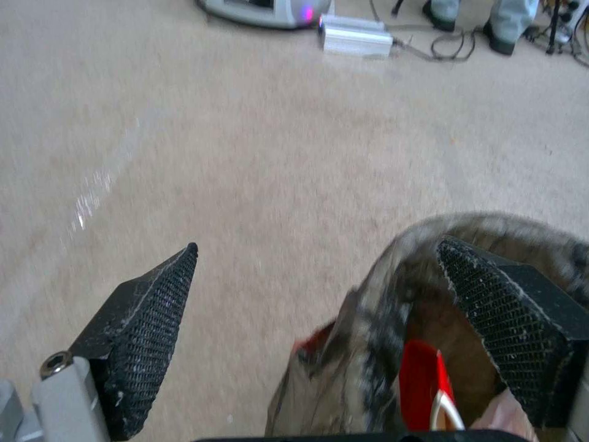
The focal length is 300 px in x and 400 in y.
The distance between the lens and the point at (376, 168) is 68.9 cm.
The point at (202, 42) sits 94.0 cm from the camera.
Comparing the point at (424, 36) with the point at (502, 83), the nearer to the camera is the point at (502, 83).
Seen from the camera, the point at (554, 177) lies at a depth of 76.7 cm.
The distance from the camera to the point at (29, 232) is 47.4 cm.
The straight-line distance between the point at (202, 42) and the point at (29, 232) is 65.5 cm.
The actual distance between the point at (376, 168) and the point at (554, 177) is close to 49.1 cm.
